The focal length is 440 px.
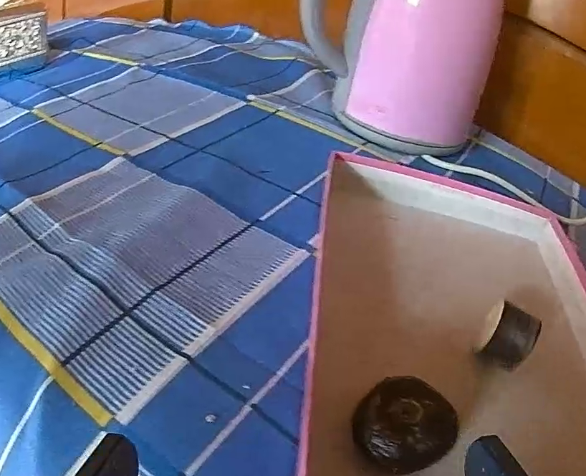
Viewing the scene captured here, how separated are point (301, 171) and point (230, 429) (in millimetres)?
222

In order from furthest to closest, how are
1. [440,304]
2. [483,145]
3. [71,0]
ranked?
1. [71,0]
2. [483,145]
3. [440,304]

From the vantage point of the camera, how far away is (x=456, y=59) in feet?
1.15

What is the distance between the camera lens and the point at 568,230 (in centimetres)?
36.5

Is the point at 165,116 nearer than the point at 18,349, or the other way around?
the point at 18,349

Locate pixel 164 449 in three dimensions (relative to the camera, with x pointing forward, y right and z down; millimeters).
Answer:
(153, -51, 81)

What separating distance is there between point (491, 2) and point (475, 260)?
0.24 metres

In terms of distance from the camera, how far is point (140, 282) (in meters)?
0.22

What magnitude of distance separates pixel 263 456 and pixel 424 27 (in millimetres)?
342

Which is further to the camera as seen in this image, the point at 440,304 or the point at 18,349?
the point at 440,304

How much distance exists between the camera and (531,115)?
0.48m

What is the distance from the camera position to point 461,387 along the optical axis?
0.20 metres

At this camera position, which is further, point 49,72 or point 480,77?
point 49,72

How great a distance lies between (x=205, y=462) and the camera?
0.497ft

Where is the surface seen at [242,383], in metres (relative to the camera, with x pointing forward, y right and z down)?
(0.183, -0.022, 0.063)

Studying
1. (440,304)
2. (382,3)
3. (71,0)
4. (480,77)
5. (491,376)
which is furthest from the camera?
(71,0)

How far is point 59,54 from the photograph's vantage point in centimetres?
54.4

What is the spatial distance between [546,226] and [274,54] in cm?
42.9

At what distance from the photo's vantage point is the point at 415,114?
378 mm

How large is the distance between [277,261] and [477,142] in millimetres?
323

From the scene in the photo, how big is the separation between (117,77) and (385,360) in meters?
0.44

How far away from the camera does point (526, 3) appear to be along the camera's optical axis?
0.42 meters

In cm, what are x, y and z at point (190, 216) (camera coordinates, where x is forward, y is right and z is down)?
(27.5, -6.4, -1.4)
